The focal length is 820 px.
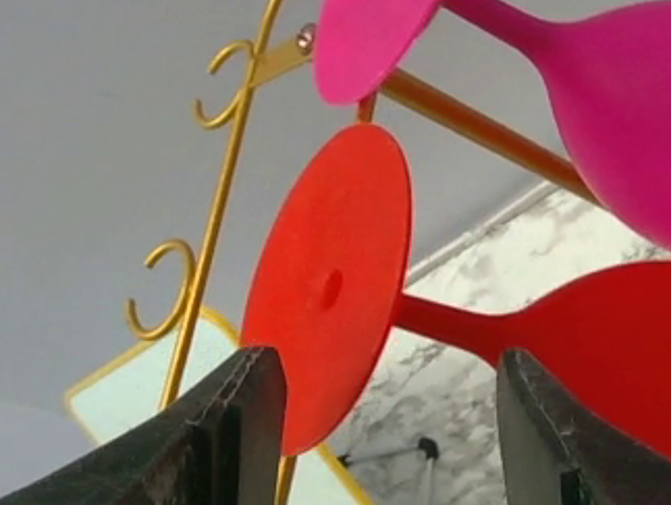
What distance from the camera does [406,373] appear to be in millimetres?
732

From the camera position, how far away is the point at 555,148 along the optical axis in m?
0.623

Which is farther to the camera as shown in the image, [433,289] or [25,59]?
[433,289]

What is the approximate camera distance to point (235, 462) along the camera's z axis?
11.2cm

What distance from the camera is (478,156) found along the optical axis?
2.096 ft

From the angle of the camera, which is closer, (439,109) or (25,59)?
(439,109)

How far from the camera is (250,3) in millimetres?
495

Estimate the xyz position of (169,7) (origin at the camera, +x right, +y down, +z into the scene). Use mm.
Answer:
(-97, -144, 492)

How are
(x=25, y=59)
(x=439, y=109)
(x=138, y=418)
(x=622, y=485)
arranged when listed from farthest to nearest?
1. (x=138, y=418)
2. (x=25, y=59)
3. (x=439, y=109)
4. (x=622, y=485)

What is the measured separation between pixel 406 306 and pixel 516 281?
470mm

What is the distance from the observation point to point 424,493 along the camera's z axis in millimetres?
657

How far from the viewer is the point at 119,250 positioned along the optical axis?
0.733 metres

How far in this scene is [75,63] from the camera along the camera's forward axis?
1.727 ft

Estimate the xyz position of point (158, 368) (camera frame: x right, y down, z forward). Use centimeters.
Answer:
(-12.7, 8.5, 60.8)

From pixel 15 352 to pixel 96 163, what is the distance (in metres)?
0.395

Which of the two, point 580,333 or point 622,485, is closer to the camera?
point 622,485

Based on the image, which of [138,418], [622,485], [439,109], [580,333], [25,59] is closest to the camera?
[622,485]

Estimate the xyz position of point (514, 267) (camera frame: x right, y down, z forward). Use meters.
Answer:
(0.144, 0.012, 0.647)

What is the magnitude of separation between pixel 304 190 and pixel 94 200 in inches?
19.50

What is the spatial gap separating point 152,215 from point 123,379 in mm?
134

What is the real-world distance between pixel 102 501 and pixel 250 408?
41mm

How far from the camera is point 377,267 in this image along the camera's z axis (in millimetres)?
158

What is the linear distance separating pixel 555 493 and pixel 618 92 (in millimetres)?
151
